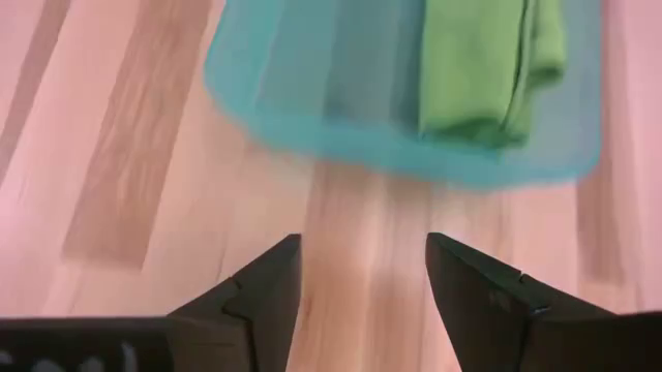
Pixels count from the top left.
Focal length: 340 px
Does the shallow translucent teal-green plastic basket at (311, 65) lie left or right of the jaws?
left
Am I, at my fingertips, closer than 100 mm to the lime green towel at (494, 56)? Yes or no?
no
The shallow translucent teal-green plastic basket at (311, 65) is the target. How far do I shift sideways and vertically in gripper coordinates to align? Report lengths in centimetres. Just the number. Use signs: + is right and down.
(-2.5, -5.3)
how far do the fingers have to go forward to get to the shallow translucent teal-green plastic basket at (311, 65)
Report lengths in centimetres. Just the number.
15.3
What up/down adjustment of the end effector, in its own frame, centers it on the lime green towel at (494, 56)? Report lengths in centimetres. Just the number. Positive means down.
-5.9
